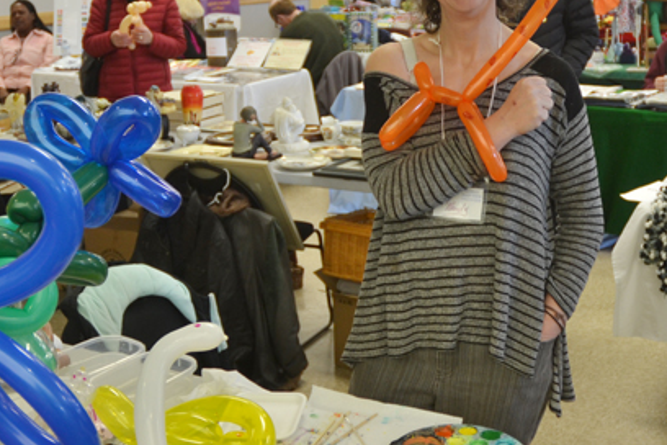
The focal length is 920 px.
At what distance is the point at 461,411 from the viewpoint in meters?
1.47

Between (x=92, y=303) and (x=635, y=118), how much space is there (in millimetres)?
3106

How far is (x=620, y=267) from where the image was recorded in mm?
3066

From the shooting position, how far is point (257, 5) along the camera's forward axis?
12293 mm

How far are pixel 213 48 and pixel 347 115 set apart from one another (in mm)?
1402

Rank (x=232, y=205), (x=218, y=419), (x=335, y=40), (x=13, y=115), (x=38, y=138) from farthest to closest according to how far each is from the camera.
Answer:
(x=335, y=40), (x=13, y=115), (x=232, y=205), (x=218, y=419), (x=38, y=138)

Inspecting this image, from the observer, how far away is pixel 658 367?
3380 millimetres

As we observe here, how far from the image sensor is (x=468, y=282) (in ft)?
4.73

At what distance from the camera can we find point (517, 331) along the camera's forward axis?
1.43 meters

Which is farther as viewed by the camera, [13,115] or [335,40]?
[335,40]

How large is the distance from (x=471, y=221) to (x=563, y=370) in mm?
359

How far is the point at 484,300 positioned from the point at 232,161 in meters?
2.21

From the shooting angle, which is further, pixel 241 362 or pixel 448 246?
pixel 241 362

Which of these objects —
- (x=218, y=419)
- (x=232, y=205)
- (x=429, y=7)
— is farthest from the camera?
(x=232, y=205)

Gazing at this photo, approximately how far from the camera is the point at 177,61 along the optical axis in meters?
6.43

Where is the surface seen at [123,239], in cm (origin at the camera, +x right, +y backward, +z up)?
(-86, -391, -7)

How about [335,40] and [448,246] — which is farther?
[335,40]

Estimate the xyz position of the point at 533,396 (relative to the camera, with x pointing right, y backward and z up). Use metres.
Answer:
(0.33, -1.47, -0.28)

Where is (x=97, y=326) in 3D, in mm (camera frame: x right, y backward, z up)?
(-551, -2224, -244)

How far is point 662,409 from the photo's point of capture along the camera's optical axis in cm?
304

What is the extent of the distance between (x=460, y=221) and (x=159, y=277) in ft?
3.52

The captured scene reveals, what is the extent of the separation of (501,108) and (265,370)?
1989 millimetres

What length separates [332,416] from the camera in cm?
145
